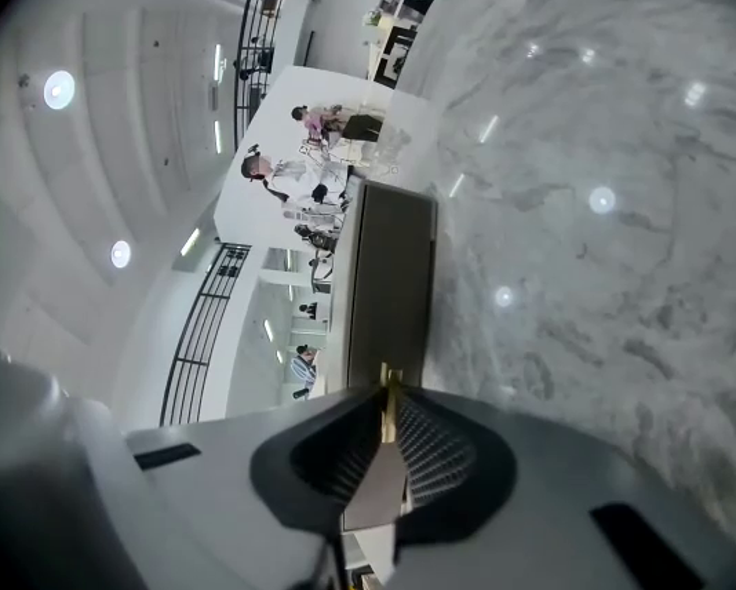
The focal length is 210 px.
[request] How far is point (314, 277) from where the picture was taken?
(A) 199 centimeters
(B) 416 centimeters
(C) 46 centimeters
(D) 96 centimeters
[reply] (B)
[request] How much farther into the scene does point (269, 240) lie than point (251, 149)?
(A) 608 centimeters
(B) 262 centimeters
(C) 399 centimeters
(D) 172 centimeters
[reply] (D)
[request] Find the distance between point (252, 235) and the camera.
(A) 458 centimeters
(B) 646 centimeters
[reply] (A)
[request] Between point (255, 190) and point (314, 277), how far is it?
(A) 213 centimeters
(B) 457 centimeters
[reply] (A)
[request] What's the camera depth reading for point (210, 230)?
(A) 632 centimeters
(B) 1239 centimeters
[reply] (A)
